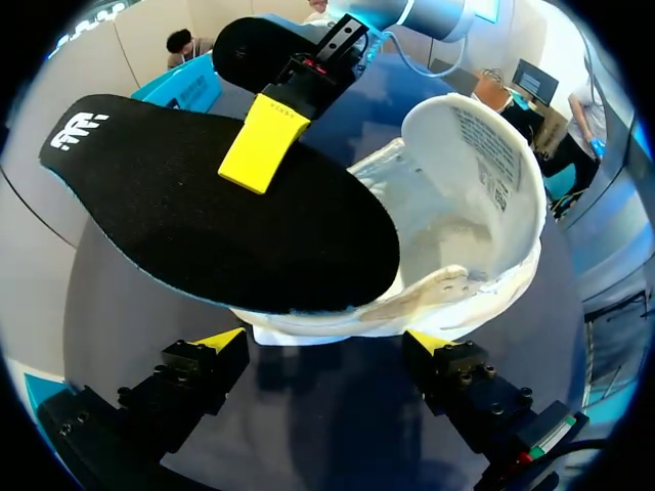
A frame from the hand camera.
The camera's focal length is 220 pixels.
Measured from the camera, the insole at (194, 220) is 0.064m away.
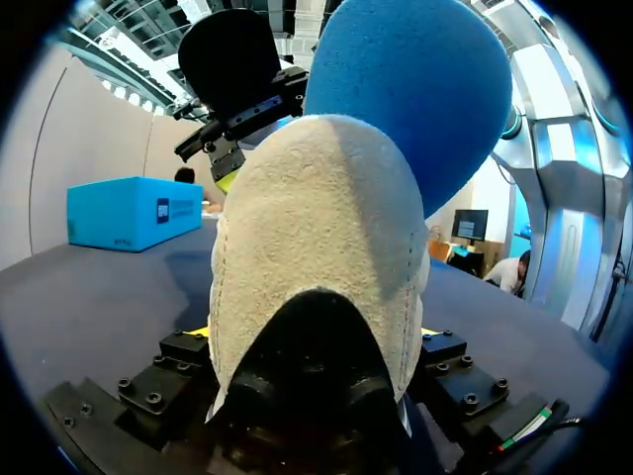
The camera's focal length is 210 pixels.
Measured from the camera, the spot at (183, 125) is 1.903m away.
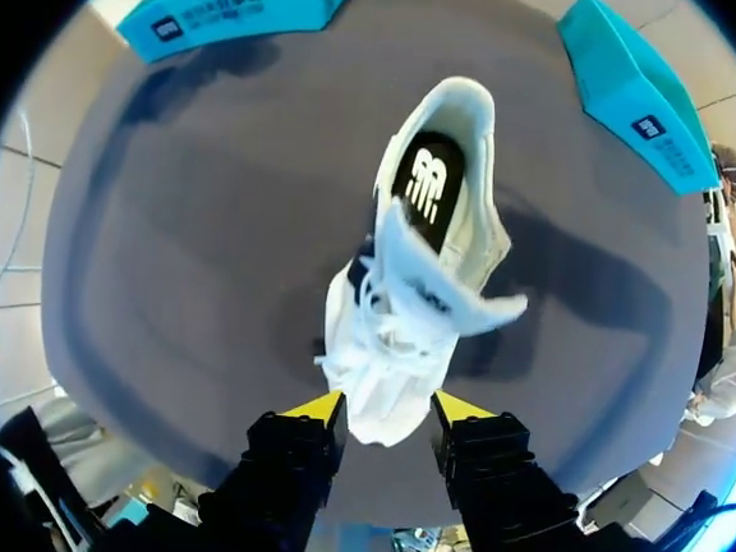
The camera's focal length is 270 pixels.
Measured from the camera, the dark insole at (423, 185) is 0.212m away.
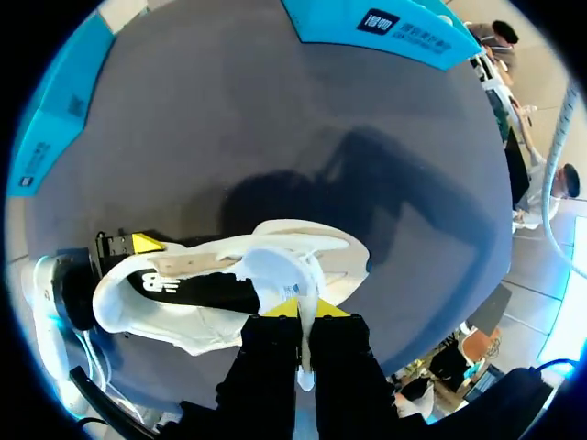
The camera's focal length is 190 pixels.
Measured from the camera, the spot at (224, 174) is 0.200m away.
